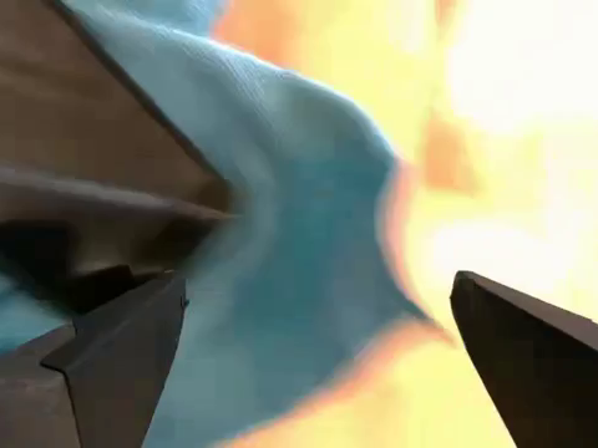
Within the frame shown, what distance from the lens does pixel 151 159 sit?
0.149 m

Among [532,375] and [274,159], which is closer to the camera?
[532,375]

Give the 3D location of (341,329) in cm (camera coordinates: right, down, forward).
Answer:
(2.0, 5.0, 19.0)

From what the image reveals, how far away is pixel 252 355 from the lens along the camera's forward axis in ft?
0.556

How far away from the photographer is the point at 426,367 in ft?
0.708

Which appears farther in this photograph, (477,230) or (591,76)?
(591,76)

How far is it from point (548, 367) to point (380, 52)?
0.610ft

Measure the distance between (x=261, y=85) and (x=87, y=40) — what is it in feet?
0.211

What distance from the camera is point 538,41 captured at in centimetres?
27.9

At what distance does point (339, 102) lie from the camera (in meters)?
0.179

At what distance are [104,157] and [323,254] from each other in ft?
0.326

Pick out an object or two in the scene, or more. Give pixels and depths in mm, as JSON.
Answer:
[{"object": "cloth", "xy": [294, 212], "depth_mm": 178}]

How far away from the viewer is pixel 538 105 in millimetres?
274

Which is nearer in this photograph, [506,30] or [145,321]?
[145,321]

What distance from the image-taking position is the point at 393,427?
203mm

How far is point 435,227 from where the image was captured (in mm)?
225

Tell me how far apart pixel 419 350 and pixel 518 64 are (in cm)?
20.0

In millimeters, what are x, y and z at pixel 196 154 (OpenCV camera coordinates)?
(-40, -27, 157)
